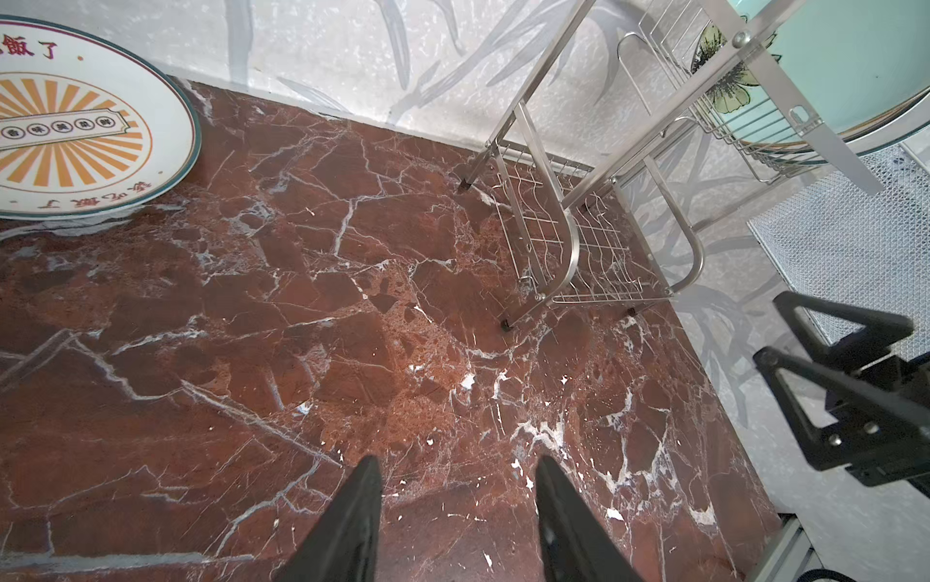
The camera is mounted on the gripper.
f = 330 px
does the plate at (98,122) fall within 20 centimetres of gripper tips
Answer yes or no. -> No
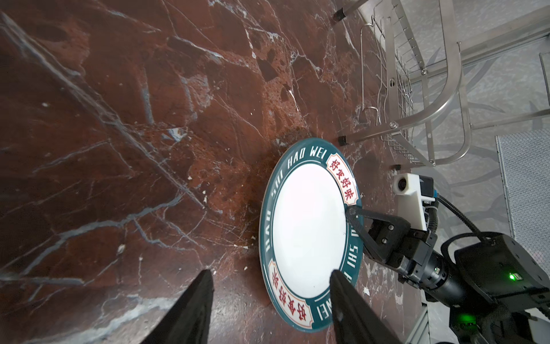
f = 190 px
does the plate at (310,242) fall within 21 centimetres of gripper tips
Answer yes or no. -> Yes
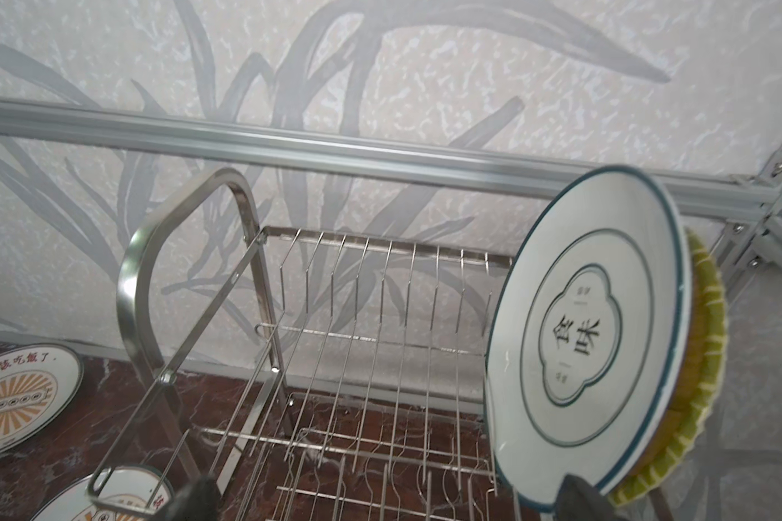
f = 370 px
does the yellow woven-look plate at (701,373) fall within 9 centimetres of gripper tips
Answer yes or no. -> No
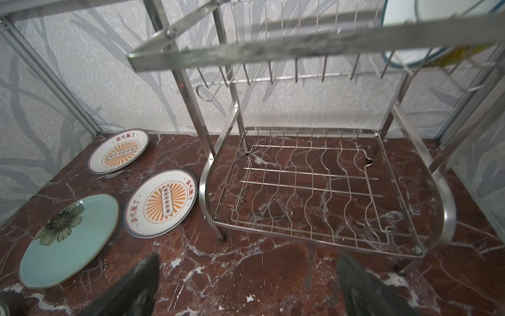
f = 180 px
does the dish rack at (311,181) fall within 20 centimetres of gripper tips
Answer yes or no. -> No
